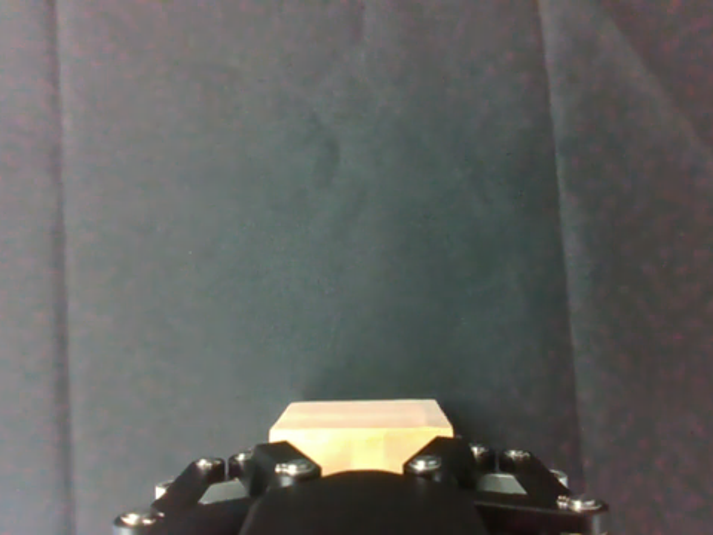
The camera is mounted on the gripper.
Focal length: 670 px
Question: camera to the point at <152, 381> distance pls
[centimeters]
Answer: 28.7 centimeters

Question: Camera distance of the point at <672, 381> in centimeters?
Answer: 28.2 centimeters

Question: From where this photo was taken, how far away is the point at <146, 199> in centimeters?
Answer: 29.0 centimeters

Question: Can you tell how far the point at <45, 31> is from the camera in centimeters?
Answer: 29.5 centimeters

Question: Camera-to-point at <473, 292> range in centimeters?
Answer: 28.6 centimeters

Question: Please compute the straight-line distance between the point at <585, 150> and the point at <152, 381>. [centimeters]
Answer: 21.0 centimeters

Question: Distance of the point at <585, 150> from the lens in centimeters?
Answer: 28.8 centimeters

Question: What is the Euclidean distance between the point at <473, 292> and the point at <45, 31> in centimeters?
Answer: 21.6 centimeters

